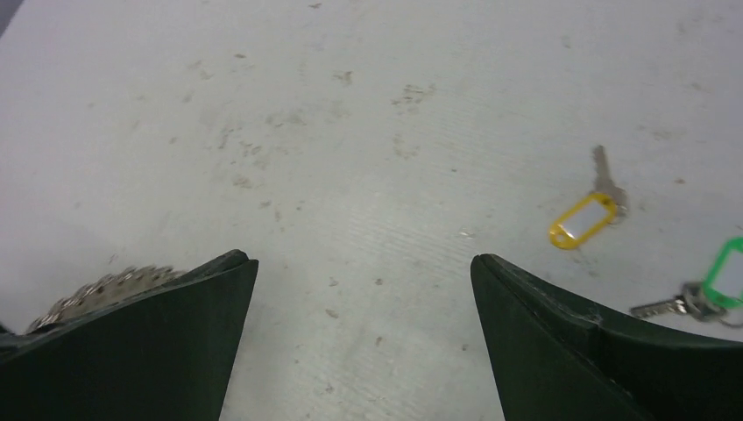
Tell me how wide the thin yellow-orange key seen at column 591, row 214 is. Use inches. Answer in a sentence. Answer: Side to side, the width of the thin yellow-orange key seen at column 591, row 214 is about 0.9 inches.
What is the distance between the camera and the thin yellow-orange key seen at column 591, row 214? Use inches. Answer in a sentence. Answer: The thin yellow-orange key seen at column 591, row 214 lies at roughly 10.4 inches from the camera.
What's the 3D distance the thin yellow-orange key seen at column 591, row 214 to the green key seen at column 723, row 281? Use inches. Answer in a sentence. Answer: The segment joining the thin yellow-orange key seen at column 591, row 214 and the green key seen at column 723, row 281 has a length of 3.3 inches.
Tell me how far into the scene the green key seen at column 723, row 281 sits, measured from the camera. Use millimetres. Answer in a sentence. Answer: The green key seen at column 723, row 281 is at a depth of 235 millimetres.
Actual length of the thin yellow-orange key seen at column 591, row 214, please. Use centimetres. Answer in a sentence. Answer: At its longest, the thin yellow-orange key seen at column 591, row 214 measures roughly 5.1 centimetres.
